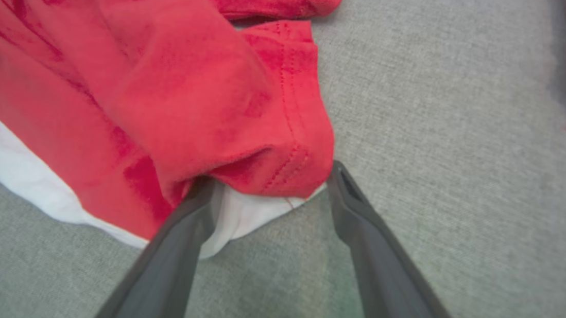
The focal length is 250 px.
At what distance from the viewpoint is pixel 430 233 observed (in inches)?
4.04

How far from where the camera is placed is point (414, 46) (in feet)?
0.457

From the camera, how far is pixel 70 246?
11.0cm

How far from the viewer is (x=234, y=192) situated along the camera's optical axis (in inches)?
4.16

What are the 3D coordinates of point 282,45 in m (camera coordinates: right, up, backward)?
(0.000, 0.056, -0.122)

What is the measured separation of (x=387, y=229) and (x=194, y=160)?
0.062m

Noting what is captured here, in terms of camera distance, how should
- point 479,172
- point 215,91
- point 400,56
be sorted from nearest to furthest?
point 215,91
point 479,172
point 400,56

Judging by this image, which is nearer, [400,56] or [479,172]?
[479,172]

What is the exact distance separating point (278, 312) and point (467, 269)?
0.075 m

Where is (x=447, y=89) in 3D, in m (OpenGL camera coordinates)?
(0.083, 0.035, -0.127)

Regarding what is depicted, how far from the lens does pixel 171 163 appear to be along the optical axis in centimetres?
8.1

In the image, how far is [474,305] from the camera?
9.3 cm

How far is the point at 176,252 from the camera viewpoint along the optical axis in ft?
0.218

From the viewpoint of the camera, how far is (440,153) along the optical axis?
0.375ft

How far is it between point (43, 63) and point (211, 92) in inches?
4.61

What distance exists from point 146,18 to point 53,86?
0.067 m

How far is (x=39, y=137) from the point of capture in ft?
0.390

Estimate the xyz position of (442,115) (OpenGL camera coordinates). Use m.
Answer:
(0.076, 0.021, -0.122)

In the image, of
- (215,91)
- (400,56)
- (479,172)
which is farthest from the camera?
(400,56)

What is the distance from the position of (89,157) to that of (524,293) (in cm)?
18.7

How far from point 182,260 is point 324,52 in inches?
4.83

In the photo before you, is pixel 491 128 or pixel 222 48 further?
pixel 491 128
